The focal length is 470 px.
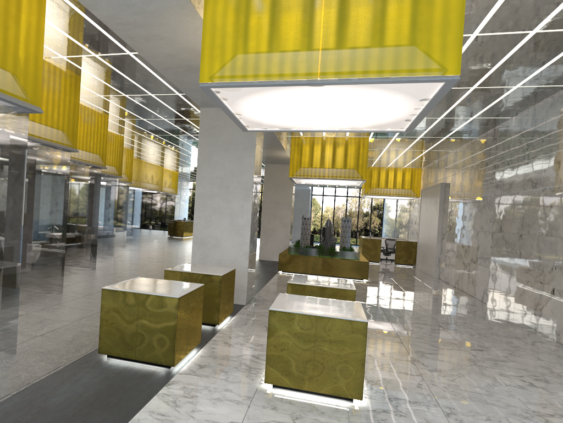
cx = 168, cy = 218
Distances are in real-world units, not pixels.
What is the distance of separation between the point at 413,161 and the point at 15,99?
2404 centimetres

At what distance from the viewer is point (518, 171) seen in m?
13.6

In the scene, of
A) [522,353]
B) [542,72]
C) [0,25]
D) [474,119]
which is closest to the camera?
[0,25]

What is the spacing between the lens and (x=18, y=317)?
32.3 feet

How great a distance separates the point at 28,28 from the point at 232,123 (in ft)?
22.9

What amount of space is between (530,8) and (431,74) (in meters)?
3.54

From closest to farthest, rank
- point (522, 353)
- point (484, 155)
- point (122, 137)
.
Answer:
1. point (522, 353)
2. point (484, 155)
3. point (122, 137)

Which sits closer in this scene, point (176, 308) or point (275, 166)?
point (176, 308)

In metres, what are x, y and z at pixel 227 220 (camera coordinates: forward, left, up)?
(12.92, -1.66, -0.05)

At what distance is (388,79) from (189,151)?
2184 cm

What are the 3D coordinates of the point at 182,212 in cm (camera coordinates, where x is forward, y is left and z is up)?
(5225, -171, 64)

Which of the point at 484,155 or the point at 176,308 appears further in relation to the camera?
the point at 484,155

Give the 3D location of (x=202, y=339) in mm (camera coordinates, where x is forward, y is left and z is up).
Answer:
(9041, -668, -2325)

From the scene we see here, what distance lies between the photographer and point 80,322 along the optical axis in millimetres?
9749

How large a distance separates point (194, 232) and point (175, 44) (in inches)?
239

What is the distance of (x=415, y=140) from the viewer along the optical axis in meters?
19.4

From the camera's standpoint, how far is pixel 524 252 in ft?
42.1

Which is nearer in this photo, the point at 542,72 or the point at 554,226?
the point at 542,72

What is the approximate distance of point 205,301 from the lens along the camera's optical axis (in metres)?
9.96

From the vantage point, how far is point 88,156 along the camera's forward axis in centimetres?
1658

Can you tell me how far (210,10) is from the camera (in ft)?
20.5

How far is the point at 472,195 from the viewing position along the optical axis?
1797cm

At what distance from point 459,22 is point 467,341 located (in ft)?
25.0
